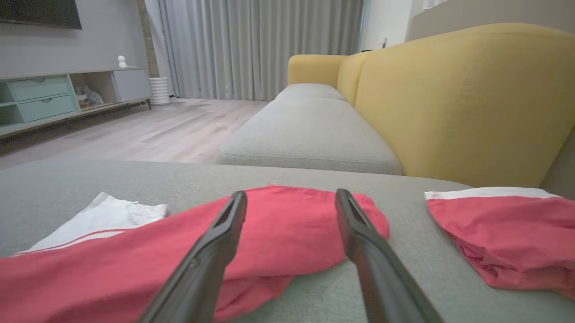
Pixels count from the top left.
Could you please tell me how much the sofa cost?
I'm afraid I can't tell the sofa's price from a photo.
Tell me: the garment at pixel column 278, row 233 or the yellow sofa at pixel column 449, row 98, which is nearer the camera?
garment
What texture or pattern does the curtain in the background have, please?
Vertical folds or pleats
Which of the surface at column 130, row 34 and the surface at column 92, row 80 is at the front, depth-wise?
surface at column 92, row 80
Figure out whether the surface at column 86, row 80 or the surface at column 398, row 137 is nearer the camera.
surface at column 398, row 137
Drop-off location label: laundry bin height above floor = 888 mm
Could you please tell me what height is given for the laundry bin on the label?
The label gives the laundry bin's height above the floor as 888 mm.
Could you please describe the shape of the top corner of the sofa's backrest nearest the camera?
The top corner of the backrest is rounded.
